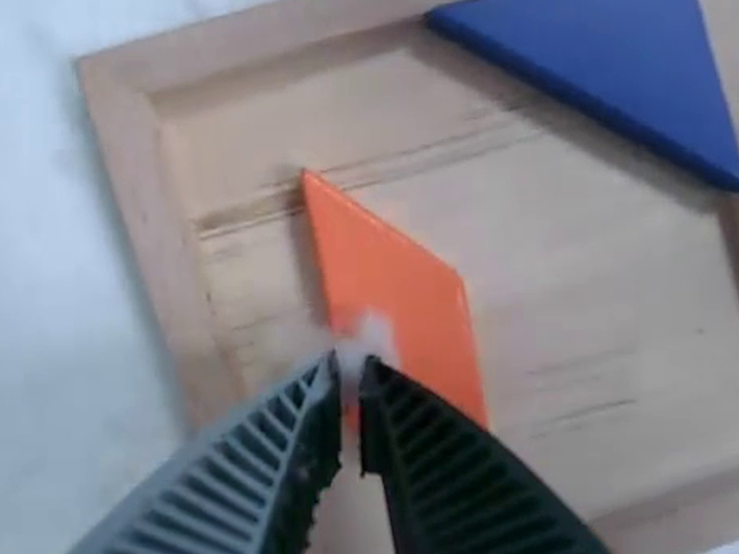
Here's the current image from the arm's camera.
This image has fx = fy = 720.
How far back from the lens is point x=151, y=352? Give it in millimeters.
137 millimetres

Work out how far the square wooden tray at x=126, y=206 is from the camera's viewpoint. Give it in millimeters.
133 millimetres

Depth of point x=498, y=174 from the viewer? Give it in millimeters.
134 millimetres

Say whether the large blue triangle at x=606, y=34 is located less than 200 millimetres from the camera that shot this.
yes

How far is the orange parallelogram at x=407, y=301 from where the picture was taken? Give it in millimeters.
132 millimetres

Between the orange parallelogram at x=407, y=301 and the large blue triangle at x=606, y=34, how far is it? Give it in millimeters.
60 millimetres

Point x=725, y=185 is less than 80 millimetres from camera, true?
no

